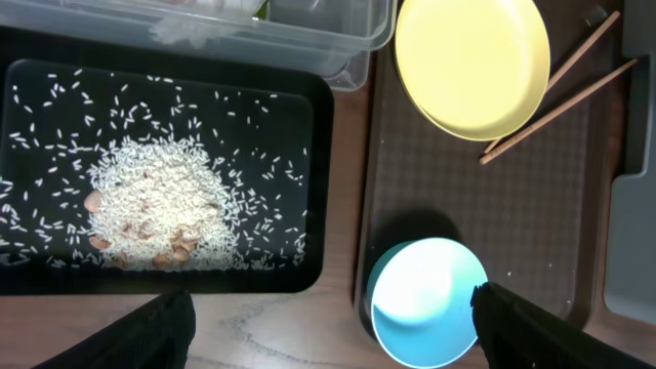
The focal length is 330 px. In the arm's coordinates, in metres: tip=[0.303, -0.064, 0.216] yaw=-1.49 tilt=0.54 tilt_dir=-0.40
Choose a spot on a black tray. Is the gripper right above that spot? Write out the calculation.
Black tray: pixel (288, 129)
Spot straight below the gripper: (265, 224)
Gap right in the picture ≈ 0.020 m
Gap up in the picture ≈ 0.090 m
Picture right, in the arm's axes = (cos(yaw), sin(yaw)) = (cos(-1.49), sin(-1.49)) = (0.081, -0.997)
Picture up, in the arm's axes = (-sin(yaw), cos(yaw)) = (0.997, 0.081)
Move = gap right × picture right + gap up × picture up = 0.020 × (0.081, -0.997) + 0.090 × (0.997, 0.081) = (0.091, -0.013) m
Goal = tip + move = (0.303, -0.064) + (0.091, -0.013) = (0.394, -0.077) m
Length of the move = √(0.091² + (-0.013)²) = 0.092 m
Lined up (within 0.02 m)? 0.092 ≥ 0.02, so no
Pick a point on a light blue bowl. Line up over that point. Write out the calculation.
Light blue bowl: pixel (426, 275)
Spot straight below the gripper: (265, 224)
Gap right in the picture ≈ 0.164 m
Gap up in the picture ≈ -0.054 m
Picture right, in the arm's axes = (cos(yaw), sin(yaw)) = (cos(-1.49), sin(-1.49)) = (0.081, -0.997)
Picture up, in the arm's axes = (-sin(yaw), cos(yaw)) = (0.997, 0.081)
Move = gap right × picture right + gap up × picture up = 0.164 × (0.081, -0.997) + (-0.054) × (0.997, 0.081) = (-0.041, -0.168) m
Goal = tip + move = (0.303, -0.064) + (-0.041, -0.168) = (0.262, -0.232) m
Length of the move = √((-0.041)² + (-0.168)²) = 0.173 m
Already lined up (within 0.02 m)? 0.173 ≥ 0.02, so no
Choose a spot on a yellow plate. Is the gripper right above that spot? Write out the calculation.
Yellow plate: pixel (473, 42)
Spot straight below the gripper: (265, 224)
Gap right in the picture ≈ 0.220 m
Gap up in the picture ≈ 0.195 m
Picture right, in the arm's axes = (cos(yaw), sin(yaw)) = (cos(-1.49), sin(-1.49)) = (0.081, -0.997)
Picture up, in the arm's axes = (-sin(yaw), cos(yaw)) = (0.997, 0.081)
Move = gap right × picture right + gap up × picture up = 0.220 × (0.081, -0.997) + 0.195 × (0.997, 0.081) = (0.212, -0.204) m
Goal = tip + move = (0.303, -0.064) + (0.212, -0.204) = (0.515, -0.268) m
Length of the move = √(0.212² + (-0.204)²) = 0.294 m
Lined up (within 0.02 m)? 0.294 ≥ 0.02, so no
